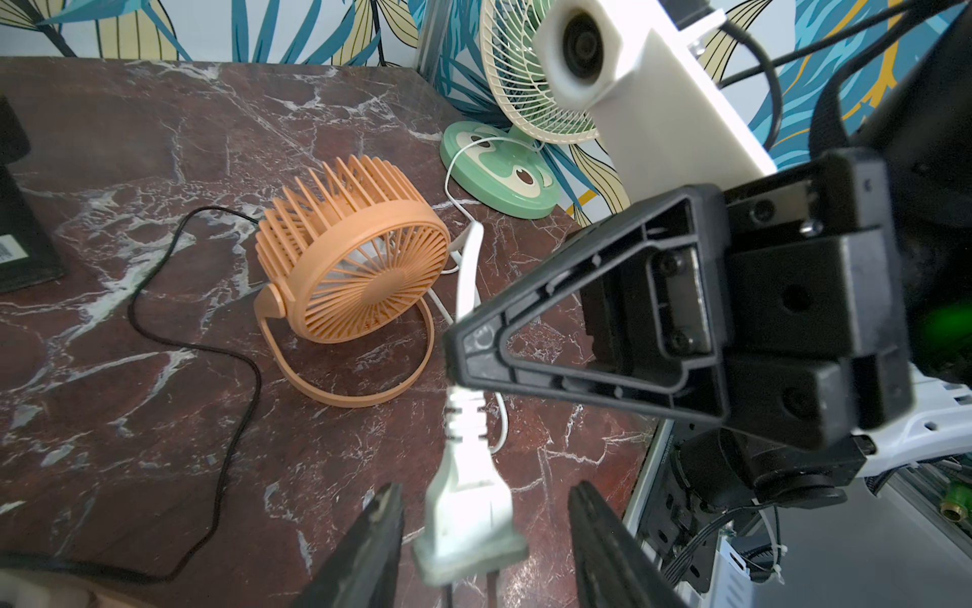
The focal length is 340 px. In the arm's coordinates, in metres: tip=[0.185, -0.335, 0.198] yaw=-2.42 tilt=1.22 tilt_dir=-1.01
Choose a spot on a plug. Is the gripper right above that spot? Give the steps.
Plug: pixel (469, 531)
Going straight down, the gripper lands at: (484, 495)
Gap right in the image ~ -0.007 m
Gap up in the image ~ -0.010 m
Image right, in the arm's axes = (cos(yaw), sin(yaw)) = (cos(-2.42), sin(-2.42)) = (-0.751, -0.661)
Image up, in the arm's axes = (-sin(yaw), cos(yaw)) = (0.661, -0.751)
Move = gap right * image right + gap up * image up = -0.007 * (-0.751, -0.661) + (-0.010) * (0.661, -0.751) = (-0.001, 0.012) m
Goal = tip + move = (0.185, -0.335) + (-0.001, 0.012) = (0.184, -0.323) m
Distance to move = sqrt((-0.001)**2 + 0.012**2) = 0.012 m
Lined up (within 0.02 m)? 0.012 < 0.02, so yes
